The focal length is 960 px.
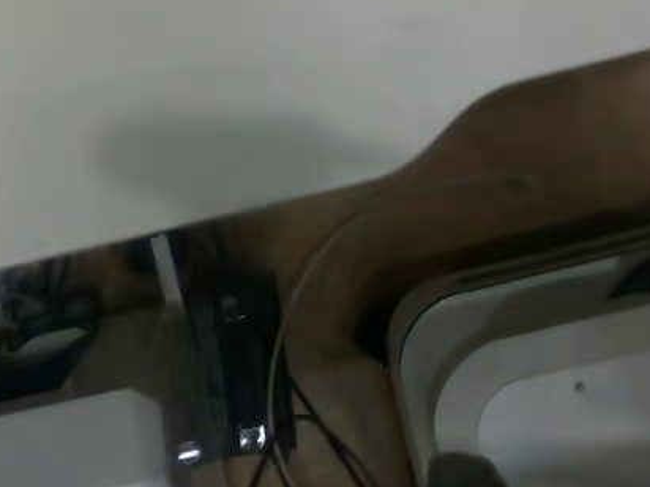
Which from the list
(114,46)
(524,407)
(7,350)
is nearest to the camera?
(114,46)

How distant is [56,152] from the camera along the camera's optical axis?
0.41 meters

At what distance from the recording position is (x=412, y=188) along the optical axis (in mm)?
1341

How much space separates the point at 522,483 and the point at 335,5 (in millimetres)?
467

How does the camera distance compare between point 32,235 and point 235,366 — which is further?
point 235,366

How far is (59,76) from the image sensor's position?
0.40 metres

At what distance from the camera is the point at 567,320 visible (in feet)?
2.54

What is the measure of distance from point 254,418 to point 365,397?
0.563 ft

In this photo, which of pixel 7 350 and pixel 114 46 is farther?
pixel 7 350

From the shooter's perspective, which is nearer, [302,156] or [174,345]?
[302,156]

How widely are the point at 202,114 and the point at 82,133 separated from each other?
0.168ft

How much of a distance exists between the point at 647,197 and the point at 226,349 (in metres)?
0.62

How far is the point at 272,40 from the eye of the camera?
1.337ft

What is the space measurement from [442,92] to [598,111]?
0.98 meters

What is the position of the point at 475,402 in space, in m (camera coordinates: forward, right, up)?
(0.743, 0.115, -0.123)

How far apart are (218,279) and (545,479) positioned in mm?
676

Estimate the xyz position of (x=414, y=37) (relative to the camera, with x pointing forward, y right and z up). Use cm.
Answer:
(41.2, 3.7, 8.6)

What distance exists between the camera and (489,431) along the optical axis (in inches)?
29.13

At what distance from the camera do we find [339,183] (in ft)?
1.38

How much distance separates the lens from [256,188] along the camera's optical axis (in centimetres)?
41.7

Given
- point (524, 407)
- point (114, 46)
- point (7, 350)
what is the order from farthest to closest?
1. point (7, 350)
2. point (524, 407)
3. point (114, 46)

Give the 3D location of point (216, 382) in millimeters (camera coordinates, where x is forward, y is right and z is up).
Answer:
(1294, -146, -188)

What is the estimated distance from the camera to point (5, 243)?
1.358ft
